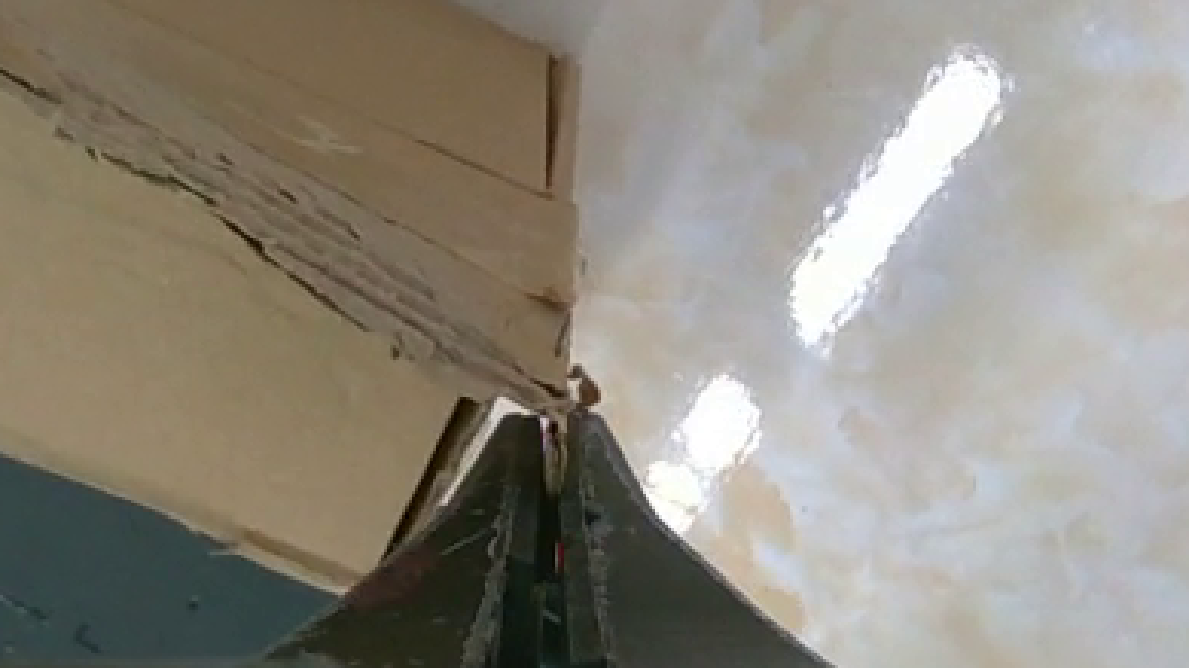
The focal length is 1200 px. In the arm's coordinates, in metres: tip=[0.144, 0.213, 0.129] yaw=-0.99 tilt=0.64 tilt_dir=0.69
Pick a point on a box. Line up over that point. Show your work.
Box: at (44, 154)
Where the gripper would land: (601, 237)
Gap right in the picture ≈ -0.065 m
Gap up in the picture ≈ 0.033 m
Picture right, in the arm's axes = (cos(yaw), sin(yaw)) = (cos(-0.99), sin(-0.99)) = (0.549, -0.836)
Picture up, in the arm's axes = (-sin(yaw), cos(yaw)) = (0.836, 0.549)
Move = gap right × picture right + gap up × picture up = -0.065 × (0.549, -0.836) + 0.033 × (0.836, 0.549) = (-0.008, 0.072) m
New position = tip + move = (0.144, 0.213) + (-0.008, 0.072) = (0.136, 0.285) m
Distance to move = √((-0.008)² + 0.072²) = 0.072 m
Lined up to begin with (within 0.02 m)? 0.072 ≥ 0.02, so no
